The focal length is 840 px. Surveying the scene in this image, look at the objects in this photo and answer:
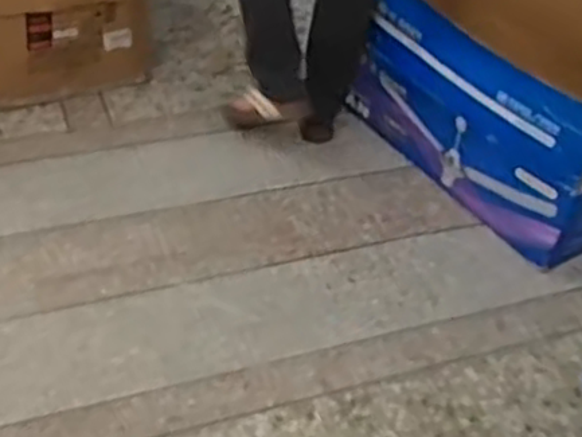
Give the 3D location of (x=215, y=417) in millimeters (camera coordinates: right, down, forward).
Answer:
(-123, 313, 1347)

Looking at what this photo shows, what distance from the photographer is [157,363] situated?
55.47 inches

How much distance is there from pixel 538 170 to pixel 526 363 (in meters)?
0.343

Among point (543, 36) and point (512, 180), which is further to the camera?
point (543, 36)

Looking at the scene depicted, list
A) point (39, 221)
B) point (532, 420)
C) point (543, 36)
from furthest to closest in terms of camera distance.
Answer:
point (543, 36) > point (39, 221) > point (532, 420)

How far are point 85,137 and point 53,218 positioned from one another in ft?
0.872

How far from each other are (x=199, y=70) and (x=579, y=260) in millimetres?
970

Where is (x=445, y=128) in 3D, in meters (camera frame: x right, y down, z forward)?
(0.304, -0.184, 1.734)

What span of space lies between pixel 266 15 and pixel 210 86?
0.384 metres

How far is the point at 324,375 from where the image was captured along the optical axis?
144.6cm

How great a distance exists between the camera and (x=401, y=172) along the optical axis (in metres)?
1.807

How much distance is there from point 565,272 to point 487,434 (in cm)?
43.6

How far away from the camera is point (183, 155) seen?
6.136 feet

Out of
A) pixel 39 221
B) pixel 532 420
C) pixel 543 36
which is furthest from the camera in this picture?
pixel 543 36

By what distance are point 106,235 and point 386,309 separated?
545 millimetres

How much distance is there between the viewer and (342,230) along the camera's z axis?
167.9 centimetres

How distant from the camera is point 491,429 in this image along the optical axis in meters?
1.407

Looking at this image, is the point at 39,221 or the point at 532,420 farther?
the point at 39,221

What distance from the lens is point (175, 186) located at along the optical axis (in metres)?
1.839

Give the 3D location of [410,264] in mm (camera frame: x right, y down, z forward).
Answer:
(222, 85, 1658)

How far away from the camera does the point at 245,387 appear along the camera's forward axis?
1401mm

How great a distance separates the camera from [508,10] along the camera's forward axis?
6.256 ft
